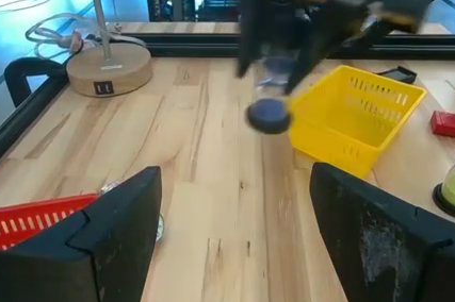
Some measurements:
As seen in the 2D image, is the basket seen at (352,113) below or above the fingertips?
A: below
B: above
B: above

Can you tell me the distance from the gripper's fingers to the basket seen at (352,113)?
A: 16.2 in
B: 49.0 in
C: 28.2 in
A: 16.2 in

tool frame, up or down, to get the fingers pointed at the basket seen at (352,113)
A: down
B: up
A: down

